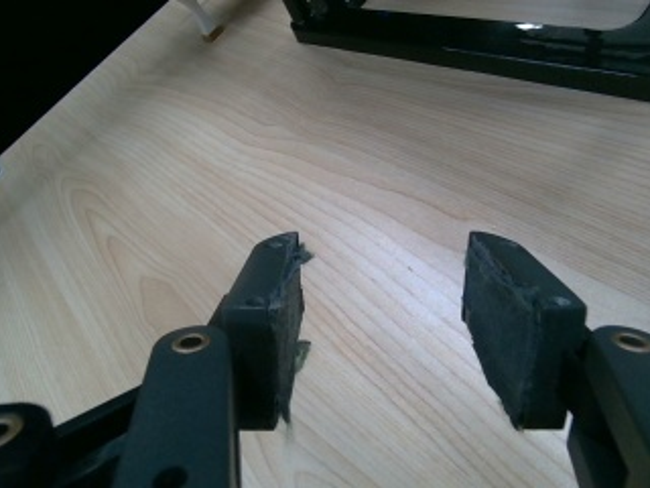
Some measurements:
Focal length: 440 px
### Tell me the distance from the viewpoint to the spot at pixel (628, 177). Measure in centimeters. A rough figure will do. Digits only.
18

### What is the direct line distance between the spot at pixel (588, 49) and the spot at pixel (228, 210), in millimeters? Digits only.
210

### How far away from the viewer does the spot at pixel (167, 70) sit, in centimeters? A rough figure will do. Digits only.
41

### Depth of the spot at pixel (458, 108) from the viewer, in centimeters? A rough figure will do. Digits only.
24

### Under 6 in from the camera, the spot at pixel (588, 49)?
no

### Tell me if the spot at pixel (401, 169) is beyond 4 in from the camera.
yes

